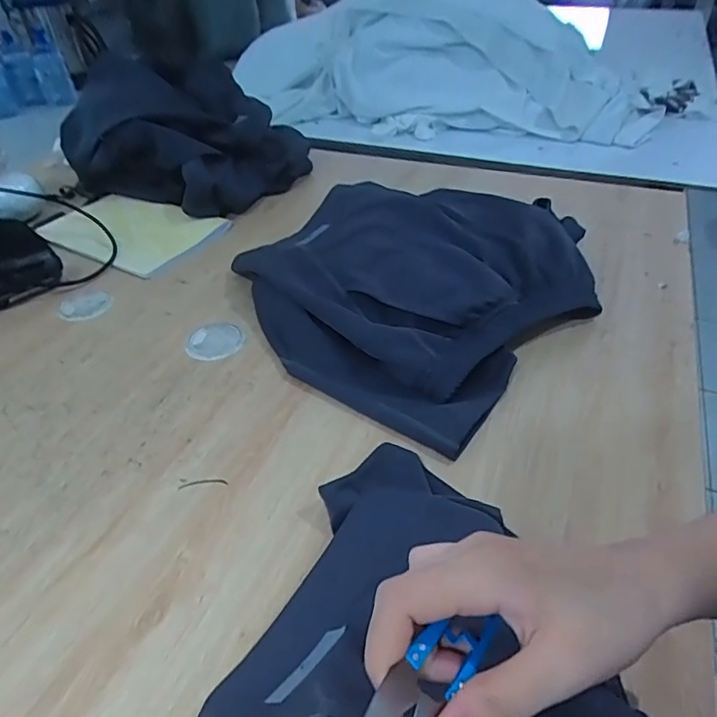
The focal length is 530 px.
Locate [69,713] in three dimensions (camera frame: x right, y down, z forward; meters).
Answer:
(-0.179, 0.219, 0.327)

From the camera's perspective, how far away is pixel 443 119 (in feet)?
3.64

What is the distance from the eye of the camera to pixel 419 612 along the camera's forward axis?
0.20 meters

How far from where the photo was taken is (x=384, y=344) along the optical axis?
53.4 cm

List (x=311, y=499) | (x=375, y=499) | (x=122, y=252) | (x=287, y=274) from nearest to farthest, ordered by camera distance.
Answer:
(x=375, y=499), (x=311, y=499), (x=287, y=274), (x=122, y=252)

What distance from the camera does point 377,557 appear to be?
35.7 cm

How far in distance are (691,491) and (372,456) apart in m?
0.26

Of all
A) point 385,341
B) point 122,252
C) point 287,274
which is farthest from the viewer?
point 122,252

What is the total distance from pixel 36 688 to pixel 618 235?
81.7 cm

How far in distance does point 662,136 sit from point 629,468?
884 millimetres

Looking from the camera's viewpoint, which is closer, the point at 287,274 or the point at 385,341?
the point at 385,341

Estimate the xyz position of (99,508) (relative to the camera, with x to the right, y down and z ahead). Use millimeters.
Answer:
(-216, 125, 441)

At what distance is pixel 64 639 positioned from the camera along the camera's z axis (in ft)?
1.18

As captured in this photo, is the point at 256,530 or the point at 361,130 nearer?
the point at 256,530

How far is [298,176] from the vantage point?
92.2 cm

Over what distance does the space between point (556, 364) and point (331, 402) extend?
242mm

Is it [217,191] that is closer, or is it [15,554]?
[15,554]

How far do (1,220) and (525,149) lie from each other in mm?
931

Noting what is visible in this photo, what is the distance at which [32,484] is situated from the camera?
462 mm

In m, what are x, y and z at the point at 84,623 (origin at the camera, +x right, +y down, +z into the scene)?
(-0.190, 0.184, 0.368)

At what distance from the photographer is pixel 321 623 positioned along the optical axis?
330 mm

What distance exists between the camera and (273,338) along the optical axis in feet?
1.91

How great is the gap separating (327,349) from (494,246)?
0.747 feet
